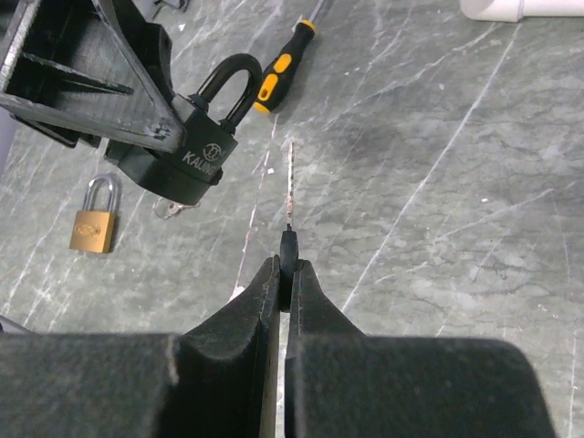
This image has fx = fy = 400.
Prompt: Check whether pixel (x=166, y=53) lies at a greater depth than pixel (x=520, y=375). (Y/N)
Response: Y

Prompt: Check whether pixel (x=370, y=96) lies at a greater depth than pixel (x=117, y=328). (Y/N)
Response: N

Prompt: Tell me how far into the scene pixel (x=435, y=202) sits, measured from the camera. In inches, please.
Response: 13 inches

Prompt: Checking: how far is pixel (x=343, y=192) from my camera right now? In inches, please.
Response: 14 inches

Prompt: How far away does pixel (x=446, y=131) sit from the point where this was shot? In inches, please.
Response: 13 inches

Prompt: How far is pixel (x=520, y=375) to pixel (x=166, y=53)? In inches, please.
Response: 12 inches

